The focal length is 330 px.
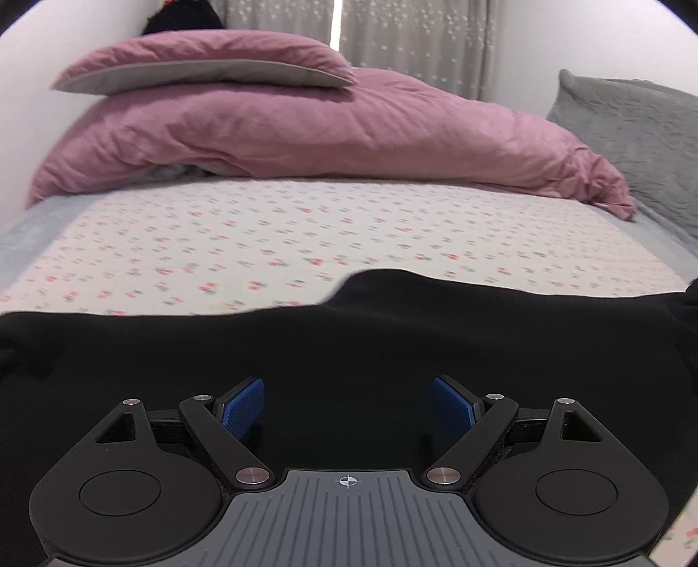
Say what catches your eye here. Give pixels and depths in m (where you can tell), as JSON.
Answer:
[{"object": "pink duvet", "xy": [305, 130], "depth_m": 0.509}, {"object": "black pants", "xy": [349, 340]}, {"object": "floral bed", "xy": [305, 235], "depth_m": 0.363}]

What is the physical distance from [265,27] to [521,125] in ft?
6.465

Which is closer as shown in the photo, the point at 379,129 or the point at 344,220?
the point at 344,220

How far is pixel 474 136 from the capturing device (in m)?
0.595

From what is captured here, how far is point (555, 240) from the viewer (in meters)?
0.454

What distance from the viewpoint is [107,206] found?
40.0 cm

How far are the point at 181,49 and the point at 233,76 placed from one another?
127 millimetres

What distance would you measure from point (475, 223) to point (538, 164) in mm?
433

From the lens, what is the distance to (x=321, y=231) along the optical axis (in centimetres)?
37.6

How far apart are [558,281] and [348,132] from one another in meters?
0.423

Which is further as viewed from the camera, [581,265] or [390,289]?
[581,265]

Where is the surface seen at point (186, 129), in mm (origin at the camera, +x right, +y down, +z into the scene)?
(-287, -299, 459)

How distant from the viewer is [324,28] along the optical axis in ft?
5.401

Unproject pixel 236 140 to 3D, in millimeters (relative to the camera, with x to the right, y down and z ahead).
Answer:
(-199, -278, 493)

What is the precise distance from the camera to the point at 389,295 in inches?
8.85

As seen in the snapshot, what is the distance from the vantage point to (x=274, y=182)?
1.709 feet

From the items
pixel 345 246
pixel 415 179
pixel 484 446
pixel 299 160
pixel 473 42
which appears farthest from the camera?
pixel 473 42

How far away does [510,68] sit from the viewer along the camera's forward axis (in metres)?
1.720
